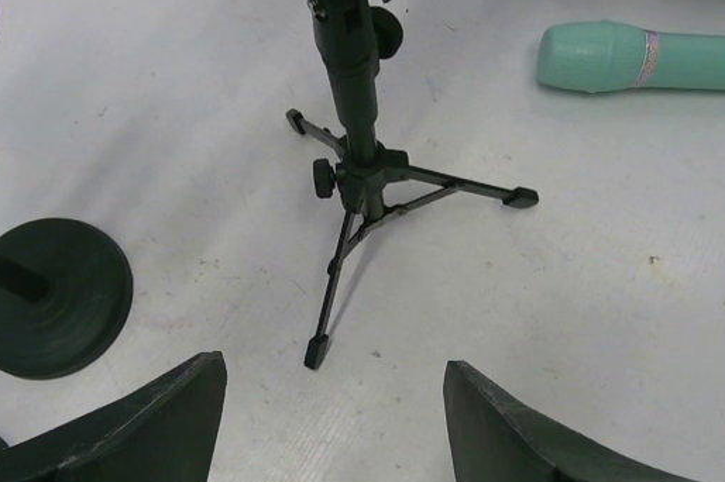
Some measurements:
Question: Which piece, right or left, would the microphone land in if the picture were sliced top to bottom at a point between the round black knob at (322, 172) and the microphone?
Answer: Right.

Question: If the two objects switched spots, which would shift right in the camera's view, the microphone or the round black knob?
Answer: The round black knob.

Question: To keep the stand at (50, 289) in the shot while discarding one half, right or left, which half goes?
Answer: Right.

